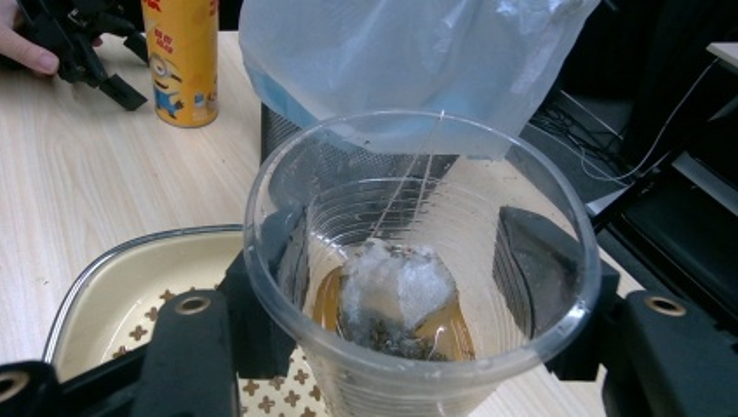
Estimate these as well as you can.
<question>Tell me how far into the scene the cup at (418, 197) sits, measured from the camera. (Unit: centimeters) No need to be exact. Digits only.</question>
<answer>13</answer>
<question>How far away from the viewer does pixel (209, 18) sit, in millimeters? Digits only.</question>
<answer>364</answer>
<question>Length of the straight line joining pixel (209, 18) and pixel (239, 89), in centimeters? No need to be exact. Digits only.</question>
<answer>14</answer>
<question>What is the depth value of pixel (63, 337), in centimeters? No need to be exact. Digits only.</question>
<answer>16</answer>
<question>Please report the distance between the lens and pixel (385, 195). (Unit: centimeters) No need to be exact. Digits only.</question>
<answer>13</answer>
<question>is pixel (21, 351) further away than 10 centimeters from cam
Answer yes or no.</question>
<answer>Yes.</answer>
